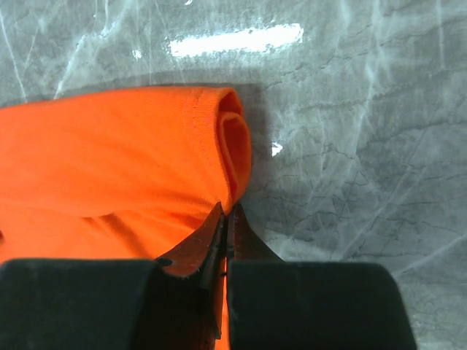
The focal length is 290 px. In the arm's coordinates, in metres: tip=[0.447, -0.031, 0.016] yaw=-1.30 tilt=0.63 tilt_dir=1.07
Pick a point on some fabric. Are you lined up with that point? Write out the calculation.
Fabric: pixel (112, 174)
Spot straight below the gripper: (231, 206)
Offset right in the picture ≈ -0.074 m
Offset up in the picture ≈ 0.008 m
Picture right, in the arm's axes = (cos(yaw), sin(yaw)) = (cos(-1.30), sin(-1.30)) = (0.267, -0.964)
Picture up, in the arm's axes = (-sin(yaw), cos(yaw)) = (0.964, 0.267)
Move = offset right × picture right + offset up × picture up = -0.074 × (0.267, -0.964) + 0.008 × (0.964, 0.267) = (-0.012, 0.073) m
Goal = tip + move = (0.447, -0.031) + (-0.012, 0.073) = (0.435, 0.042) m
Length of the move = √((-0.012)² + 0.073²) = 0.074 m
Lined up (within 0.02 m)? 0.074 ≥ 0.02, so no
